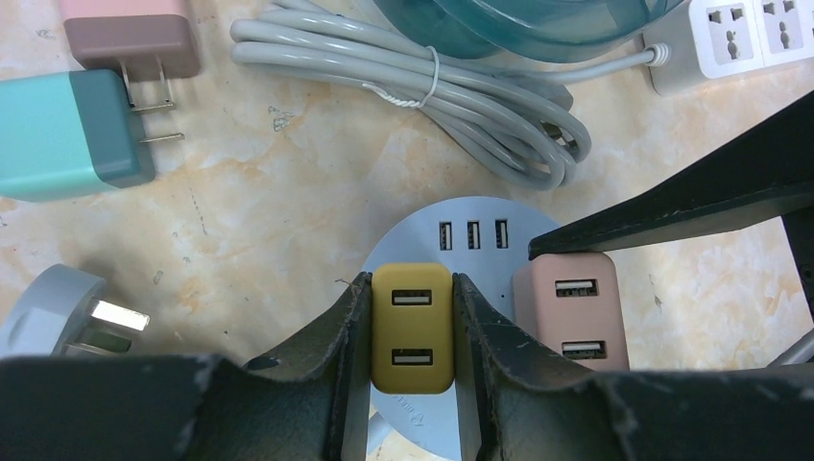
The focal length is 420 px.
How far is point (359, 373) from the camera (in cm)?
8.7
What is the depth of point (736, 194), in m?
0.091
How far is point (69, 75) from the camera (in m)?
0.147
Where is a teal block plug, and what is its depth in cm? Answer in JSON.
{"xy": [75, 151], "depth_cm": 14.6}
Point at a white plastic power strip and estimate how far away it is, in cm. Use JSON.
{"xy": [730, 37], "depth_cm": 24.7}
